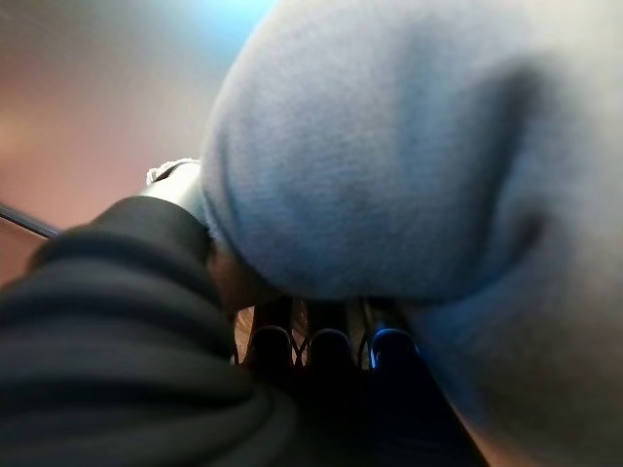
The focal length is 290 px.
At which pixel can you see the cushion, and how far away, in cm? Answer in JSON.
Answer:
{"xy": [409, 157], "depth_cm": 5.8}

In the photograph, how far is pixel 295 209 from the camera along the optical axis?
0.071 meters

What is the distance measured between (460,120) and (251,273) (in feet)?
0.215

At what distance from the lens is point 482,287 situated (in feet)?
0.213

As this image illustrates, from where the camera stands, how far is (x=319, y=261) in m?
0.075

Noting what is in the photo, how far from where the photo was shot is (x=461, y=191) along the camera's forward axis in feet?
0.187

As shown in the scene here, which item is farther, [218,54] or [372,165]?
[218,54]

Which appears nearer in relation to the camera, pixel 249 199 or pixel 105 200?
pixel 249 199

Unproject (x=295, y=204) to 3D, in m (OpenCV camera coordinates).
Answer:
(0.002, -0.008, 0.071)

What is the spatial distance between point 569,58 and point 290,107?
0.169ft

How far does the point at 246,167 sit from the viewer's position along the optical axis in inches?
2.97

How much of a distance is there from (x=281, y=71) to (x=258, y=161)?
0.069 ft

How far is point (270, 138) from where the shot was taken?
7.0 cm

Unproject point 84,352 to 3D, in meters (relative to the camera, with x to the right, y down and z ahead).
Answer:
(-0.031, 0.018, 0.044)

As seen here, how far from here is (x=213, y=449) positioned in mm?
48

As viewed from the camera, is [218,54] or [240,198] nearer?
[240,198]

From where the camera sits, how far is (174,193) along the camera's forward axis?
8.5 centimetres

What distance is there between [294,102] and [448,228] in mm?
44
